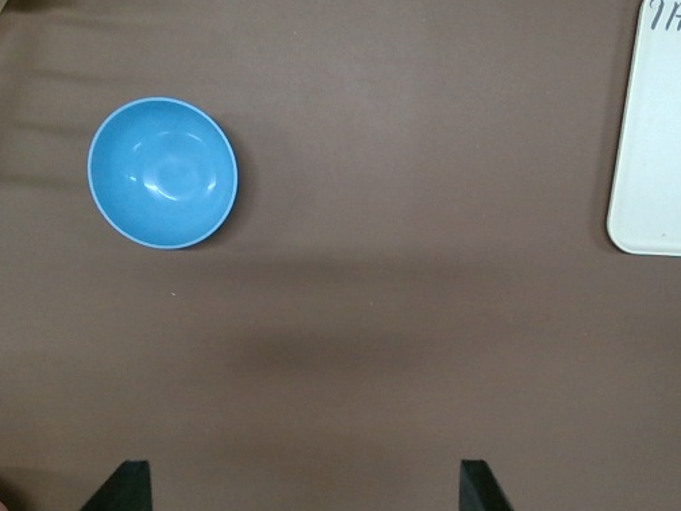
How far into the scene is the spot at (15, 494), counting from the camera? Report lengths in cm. 58 cm
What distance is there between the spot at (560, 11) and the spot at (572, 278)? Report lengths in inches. 10 in
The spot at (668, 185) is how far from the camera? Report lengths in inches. 21 in
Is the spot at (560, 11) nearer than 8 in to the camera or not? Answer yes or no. no
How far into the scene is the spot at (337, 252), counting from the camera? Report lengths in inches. 21 in
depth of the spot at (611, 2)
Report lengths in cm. 50 cm
